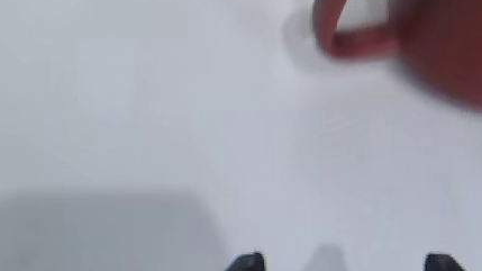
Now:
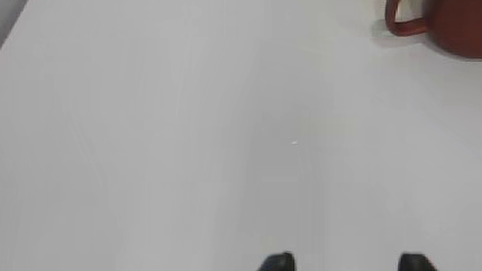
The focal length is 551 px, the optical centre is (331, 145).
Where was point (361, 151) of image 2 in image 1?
out of view
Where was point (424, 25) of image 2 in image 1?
[391, 39]
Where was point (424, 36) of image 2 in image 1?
[389, 60]
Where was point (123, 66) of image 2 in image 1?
out of view
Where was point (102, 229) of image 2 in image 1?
out of view
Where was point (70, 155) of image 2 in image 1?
out of view
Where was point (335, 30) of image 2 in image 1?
[210, 34]
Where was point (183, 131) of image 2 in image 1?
out of view
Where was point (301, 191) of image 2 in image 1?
out of view
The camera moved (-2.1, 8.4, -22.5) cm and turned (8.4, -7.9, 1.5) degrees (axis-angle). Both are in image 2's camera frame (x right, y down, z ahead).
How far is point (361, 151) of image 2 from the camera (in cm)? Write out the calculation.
Same point in image 1: out of view, so can't triangulate
Depth by eye ≈ 36.7 cm
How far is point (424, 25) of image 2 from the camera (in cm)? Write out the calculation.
Same point in image 1: (391, 39)
Lens distortion: small
Without the rotation = (391, 39) rotated by (-8.4, 7.9, -1.5) degrees = (466, 117)
Parallax in y = 117 - 25 = 92 px
Pixels from centre = 117 - 145 = -28 px
Depth = (focal length · move down - pixels from centre · move ahead) / parallax = (551 · 8.4 - (-28) · (-22.5)) / 92 = (4628.4 - 630) / 92 = 3998.4 / 92 = 43.5 cm
